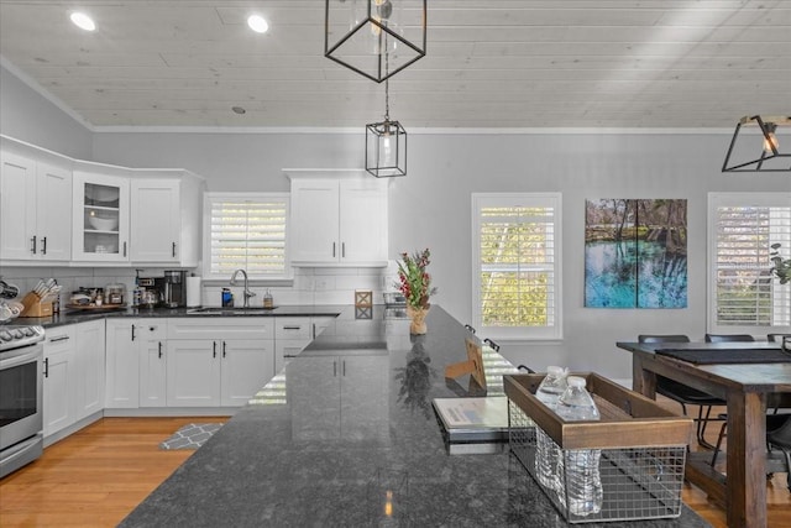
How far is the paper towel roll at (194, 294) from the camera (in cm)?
440.6
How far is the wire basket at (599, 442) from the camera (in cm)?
70.1
